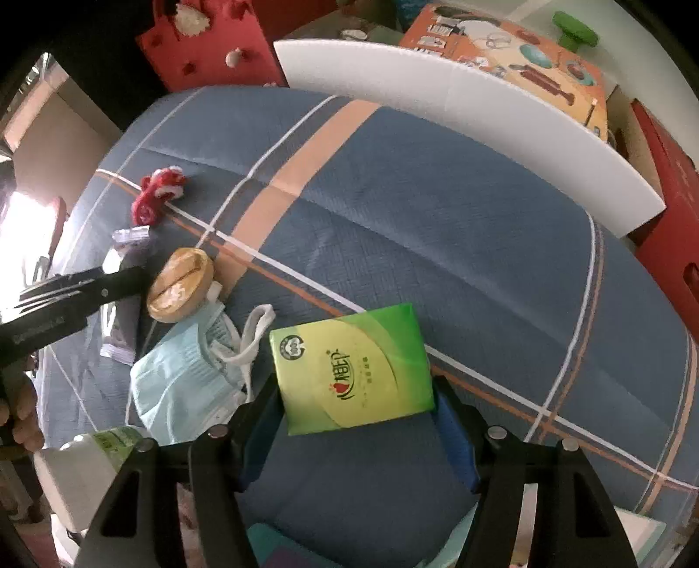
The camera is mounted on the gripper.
Side to side, the width of the green tissue pack at (351, 369) is about 6.3 cm.
From the camera's viewpoint, the farther of the white foam board at (459, 114) and the green tissue pack at (351, 369) is the white foam board.
The straight-line distance between the white foam board at (459, 114) and the green tissue pack at (351, 369) is 22.0 cm.
